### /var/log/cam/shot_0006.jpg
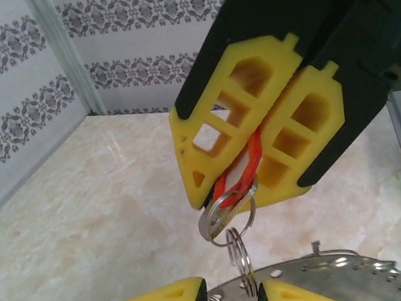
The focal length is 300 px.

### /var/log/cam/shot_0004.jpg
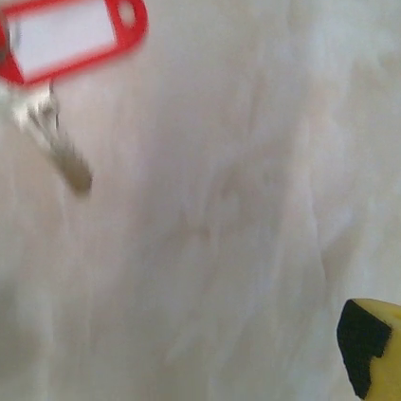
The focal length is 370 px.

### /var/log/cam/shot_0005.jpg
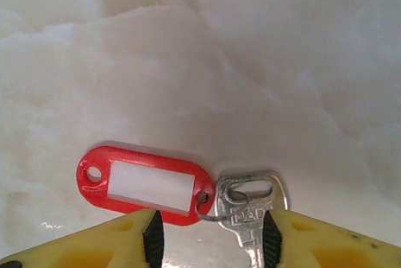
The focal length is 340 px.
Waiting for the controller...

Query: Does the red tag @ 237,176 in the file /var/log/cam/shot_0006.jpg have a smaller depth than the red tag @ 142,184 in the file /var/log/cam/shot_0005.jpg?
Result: yep
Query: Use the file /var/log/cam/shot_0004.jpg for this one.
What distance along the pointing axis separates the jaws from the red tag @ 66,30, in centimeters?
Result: approximately 4.4 cm
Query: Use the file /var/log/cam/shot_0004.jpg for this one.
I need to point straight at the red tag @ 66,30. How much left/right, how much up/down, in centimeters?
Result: 2.6 cm to the left, 6.4 cm up
